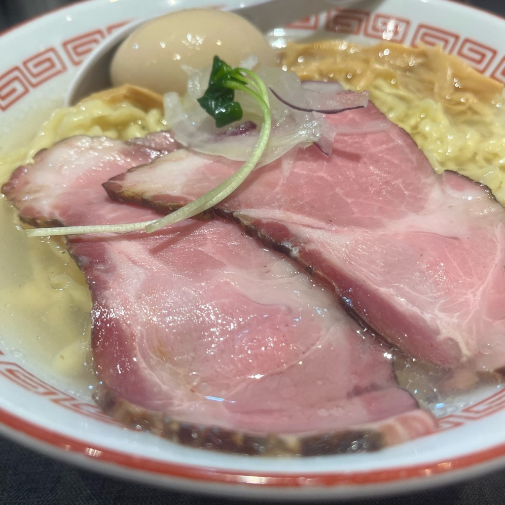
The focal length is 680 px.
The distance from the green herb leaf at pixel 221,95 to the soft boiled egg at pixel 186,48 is 42 mm.
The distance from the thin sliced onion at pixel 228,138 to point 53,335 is 72 mm.
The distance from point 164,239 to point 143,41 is 91 mm.
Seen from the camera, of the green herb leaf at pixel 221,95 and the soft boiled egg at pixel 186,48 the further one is the soft boiled egg.
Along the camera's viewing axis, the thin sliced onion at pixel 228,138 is 193 mm out.
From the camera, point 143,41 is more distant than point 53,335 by 54 mm.
